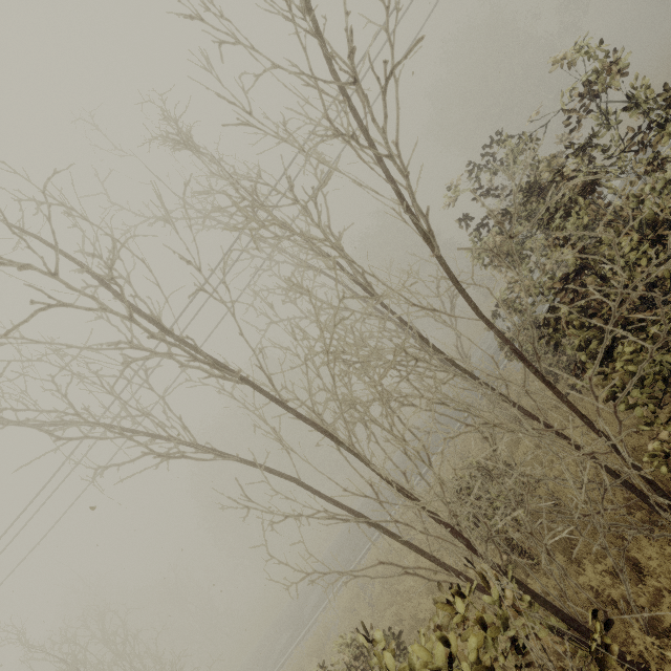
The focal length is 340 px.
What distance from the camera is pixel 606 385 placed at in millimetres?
4641

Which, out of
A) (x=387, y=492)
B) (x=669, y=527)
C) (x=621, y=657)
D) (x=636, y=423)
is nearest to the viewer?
(x=621, y=657)

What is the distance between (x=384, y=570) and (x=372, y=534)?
4119 mm

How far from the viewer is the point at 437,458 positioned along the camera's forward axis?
15539mm

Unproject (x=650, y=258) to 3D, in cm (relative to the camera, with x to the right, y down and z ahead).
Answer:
(395, -97, 421)

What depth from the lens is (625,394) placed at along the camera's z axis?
4148 millimetres

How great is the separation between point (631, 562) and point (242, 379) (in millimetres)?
6881

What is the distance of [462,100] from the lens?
3391 centimetres

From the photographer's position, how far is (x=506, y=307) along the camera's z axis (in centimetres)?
720

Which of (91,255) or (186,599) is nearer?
(91,255)

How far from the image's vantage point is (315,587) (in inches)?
760

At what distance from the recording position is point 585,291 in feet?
17.5

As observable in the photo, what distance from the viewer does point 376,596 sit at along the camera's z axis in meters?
12.2

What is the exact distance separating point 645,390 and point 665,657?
346 cm

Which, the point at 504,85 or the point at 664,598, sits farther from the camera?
the point at 504,85

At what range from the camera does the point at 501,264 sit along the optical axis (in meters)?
7.68

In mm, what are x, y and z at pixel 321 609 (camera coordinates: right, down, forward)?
(-688, 13330, 16312)

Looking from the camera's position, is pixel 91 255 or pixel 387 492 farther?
pixel 387 492

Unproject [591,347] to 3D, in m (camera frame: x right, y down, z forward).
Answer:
(3.90, 0.18, 5.11)

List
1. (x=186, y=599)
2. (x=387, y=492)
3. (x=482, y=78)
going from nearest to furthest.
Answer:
(x=387, y=492), (x=186, y=599), (x=482, y=78)
